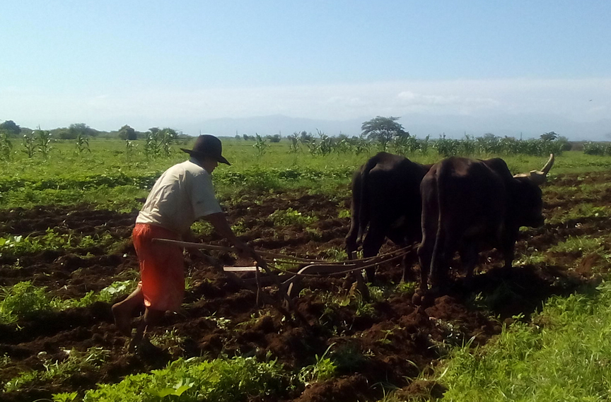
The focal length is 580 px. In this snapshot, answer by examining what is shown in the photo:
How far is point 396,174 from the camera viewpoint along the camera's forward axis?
8141 millimetres

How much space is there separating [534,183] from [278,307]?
514 centimetres

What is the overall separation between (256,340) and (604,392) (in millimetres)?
3085

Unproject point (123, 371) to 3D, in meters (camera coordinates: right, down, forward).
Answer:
(-1.59, 1.48, 5.04)

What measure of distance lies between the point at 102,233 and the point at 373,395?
22.3ft

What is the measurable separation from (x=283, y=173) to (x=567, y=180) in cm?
988

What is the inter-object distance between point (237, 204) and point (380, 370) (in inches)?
332

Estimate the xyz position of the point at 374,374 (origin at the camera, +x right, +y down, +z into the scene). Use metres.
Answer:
(0.60, 1.52, 5.07)

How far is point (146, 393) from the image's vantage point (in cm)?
404

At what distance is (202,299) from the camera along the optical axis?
6812 millimetres

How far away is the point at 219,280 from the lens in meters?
7.48

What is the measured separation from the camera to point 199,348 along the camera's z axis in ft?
18.0

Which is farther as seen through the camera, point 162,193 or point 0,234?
point 0,234

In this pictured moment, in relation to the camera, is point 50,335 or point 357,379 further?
point 50,335

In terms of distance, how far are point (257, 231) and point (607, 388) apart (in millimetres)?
7117

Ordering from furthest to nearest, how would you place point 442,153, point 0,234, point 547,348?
point 442,153 > point 0,234 > point 547,348

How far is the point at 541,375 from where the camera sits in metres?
4.46

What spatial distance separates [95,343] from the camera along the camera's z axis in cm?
558

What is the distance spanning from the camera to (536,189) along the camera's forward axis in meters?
8.98

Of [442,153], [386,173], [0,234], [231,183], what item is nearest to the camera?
[386,173]

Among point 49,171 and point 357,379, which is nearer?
point 357,379

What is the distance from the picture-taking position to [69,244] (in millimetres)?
9211

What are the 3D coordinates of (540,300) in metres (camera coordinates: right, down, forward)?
(2.85, 1.21, 7.01)
